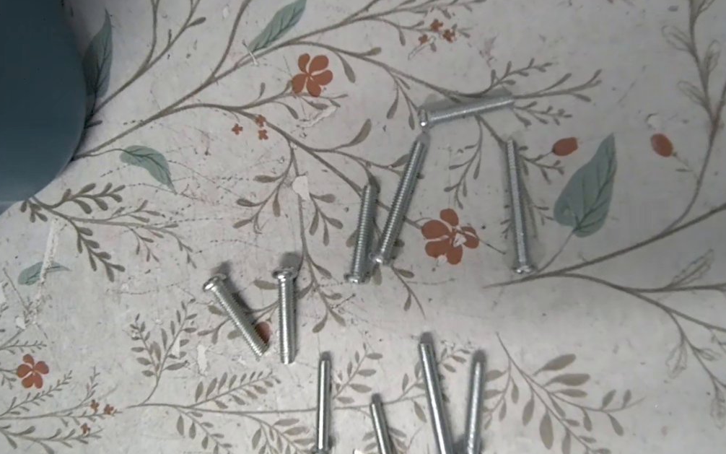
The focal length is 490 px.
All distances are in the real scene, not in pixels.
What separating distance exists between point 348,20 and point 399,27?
2.0 cm

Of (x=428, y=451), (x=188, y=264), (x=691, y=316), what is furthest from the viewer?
(x=188, y=264)

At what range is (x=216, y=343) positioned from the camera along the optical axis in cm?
19.7

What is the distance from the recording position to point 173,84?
19.9 centimetres

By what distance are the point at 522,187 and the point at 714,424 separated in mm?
97

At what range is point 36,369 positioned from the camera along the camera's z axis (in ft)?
0.713

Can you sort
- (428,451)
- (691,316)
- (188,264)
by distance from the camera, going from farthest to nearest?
(188,264) > (428,451) > (691,316)

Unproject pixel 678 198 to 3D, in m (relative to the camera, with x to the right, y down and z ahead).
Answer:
(0.106, -0.009, 0.156)

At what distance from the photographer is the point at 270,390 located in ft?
0.631

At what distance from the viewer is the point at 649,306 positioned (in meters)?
0.159

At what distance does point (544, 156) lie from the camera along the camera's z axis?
16.6 cm

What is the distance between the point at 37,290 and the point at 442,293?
17.0 centimetres

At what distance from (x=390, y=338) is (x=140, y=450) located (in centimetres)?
11.2

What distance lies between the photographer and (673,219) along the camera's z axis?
6.14 inches

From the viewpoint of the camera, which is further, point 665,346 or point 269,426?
point 269,426

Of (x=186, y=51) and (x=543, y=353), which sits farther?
(x=186, y=51)

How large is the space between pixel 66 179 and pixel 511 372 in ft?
0.630

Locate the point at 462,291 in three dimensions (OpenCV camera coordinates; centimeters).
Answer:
(3.6, 2.2, 17.4)

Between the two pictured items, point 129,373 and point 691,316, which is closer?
point 691,316

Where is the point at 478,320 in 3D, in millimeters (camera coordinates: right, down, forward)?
(42, 31, 173)

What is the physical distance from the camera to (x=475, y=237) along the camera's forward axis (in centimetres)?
17.2

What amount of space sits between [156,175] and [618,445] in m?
0.196

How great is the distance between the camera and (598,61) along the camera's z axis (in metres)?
0.161
